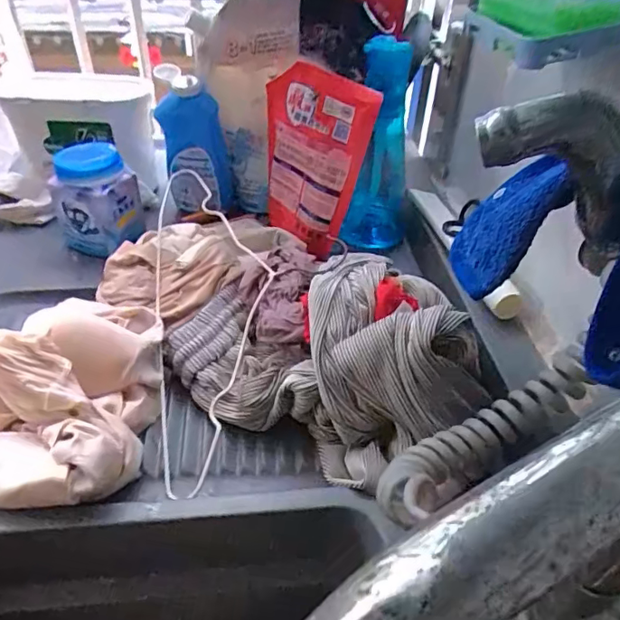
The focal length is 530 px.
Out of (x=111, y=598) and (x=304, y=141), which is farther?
(x=304, y=141)

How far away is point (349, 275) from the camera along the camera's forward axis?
496 mm

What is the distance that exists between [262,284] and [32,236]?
376 mm

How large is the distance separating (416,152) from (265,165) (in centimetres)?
26.2

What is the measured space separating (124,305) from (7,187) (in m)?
0.389

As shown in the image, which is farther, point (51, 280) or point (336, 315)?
point (51, 280)

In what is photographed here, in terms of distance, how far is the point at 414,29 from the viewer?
2.457 ft

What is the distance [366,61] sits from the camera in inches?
23.44

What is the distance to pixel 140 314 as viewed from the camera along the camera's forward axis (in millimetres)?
534

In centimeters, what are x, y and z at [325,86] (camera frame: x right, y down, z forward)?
(1.7, -24.3, 57.1)

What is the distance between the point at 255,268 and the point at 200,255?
0.081 m

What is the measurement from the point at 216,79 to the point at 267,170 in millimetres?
131

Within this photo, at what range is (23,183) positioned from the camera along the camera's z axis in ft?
2.555

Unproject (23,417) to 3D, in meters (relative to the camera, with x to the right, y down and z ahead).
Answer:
(-0.240, 0.090, 0.441)

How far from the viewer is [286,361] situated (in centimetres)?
49.9

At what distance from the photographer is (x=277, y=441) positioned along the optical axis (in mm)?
495

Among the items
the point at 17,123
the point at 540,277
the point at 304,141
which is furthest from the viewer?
the point at 17,123

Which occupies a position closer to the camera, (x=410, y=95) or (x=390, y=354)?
(x=390, y=354)

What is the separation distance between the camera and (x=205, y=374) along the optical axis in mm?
518

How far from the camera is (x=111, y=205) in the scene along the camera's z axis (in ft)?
2.101

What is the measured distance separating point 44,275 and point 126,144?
223 millimetres

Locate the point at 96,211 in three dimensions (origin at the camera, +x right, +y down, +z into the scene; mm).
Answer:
(-256, -119, 631)

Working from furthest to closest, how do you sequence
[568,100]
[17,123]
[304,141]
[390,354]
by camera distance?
1. [17,123]
2. [304,141]
3. [390,354]
4. [568,100]
